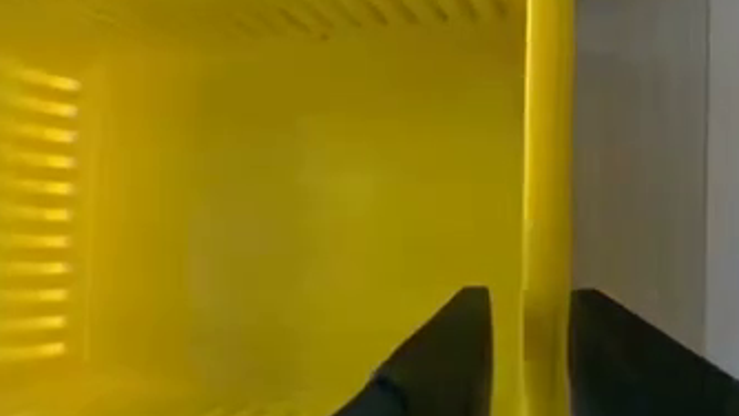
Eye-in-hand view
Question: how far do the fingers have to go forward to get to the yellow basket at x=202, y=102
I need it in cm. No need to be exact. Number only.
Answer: 11

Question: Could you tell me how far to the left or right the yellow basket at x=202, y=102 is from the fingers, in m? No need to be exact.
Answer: 0.09 to the left

